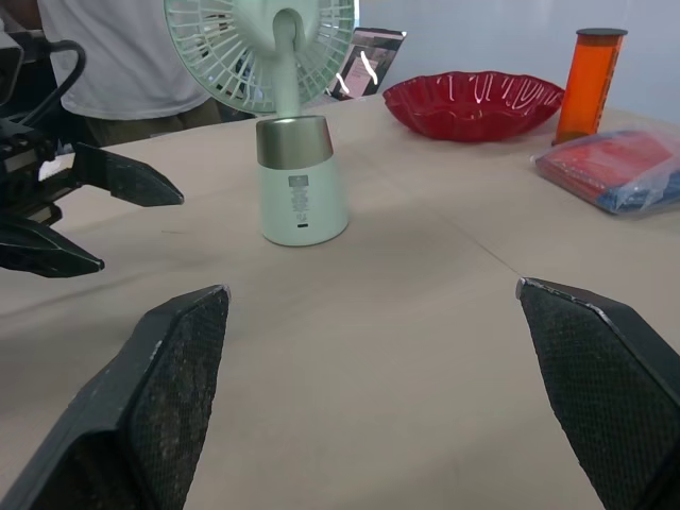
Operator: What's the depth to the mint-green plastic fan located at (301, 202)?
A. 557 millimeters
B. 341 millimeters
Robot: B
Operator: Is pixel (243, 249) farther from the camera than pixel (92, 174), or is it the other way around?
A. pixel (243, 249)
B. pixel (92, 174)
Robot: A
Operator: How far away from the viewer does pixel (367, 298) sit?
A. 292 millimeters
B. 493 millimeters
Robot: A
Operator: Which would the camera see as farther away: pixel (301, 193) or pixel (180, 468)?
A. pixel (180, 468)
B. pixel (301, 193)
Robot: B
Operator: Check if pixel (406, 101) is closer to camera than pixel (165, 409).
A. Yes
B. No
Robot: B
